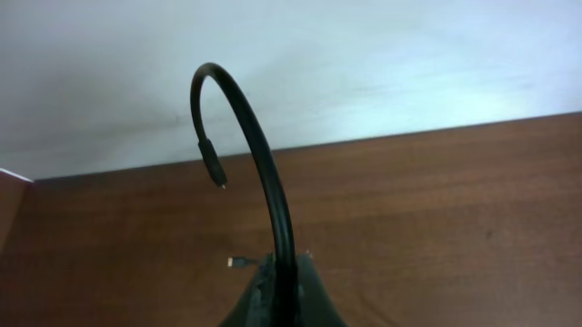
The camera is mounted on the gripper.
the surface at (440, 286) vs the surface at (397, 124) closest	The surface at (440, 286)
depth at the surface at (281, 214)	3.4 inches
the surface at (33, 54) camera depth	13.7 inches
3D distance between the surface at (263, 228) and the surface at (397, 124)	12.1 inches
